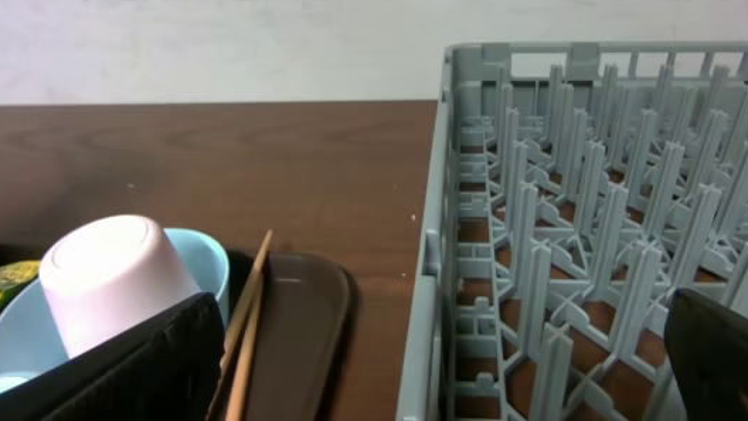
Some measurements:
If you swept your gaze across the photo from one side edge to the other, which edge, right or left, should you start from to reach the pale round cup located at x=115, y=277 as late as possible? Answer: right
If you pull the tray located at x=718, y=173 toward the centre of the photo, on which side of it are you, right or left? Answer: left
